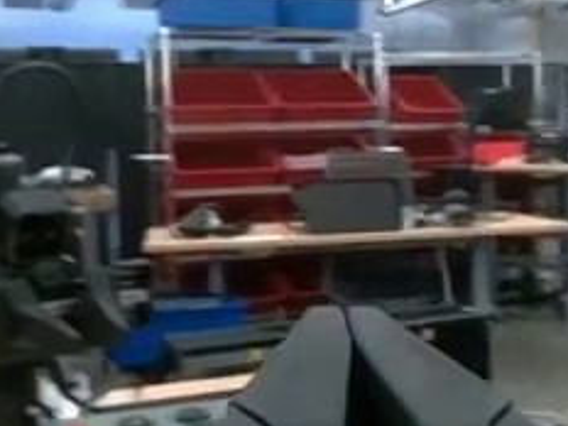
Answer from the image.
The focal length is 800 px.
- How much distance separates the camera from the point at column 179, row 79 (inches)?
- About 138.1 in.
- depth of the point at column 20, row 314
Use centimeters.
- About 54.8 cm.
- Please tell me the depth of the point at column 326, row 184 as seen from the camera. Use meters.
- About 3.094 m.
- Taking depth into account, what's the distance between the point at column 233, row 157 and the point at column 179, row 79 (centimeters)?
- About 42.0 cm.
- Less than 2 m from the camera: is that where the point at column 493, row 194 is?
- No.
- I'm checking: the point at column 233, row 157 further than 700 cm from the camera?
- No.
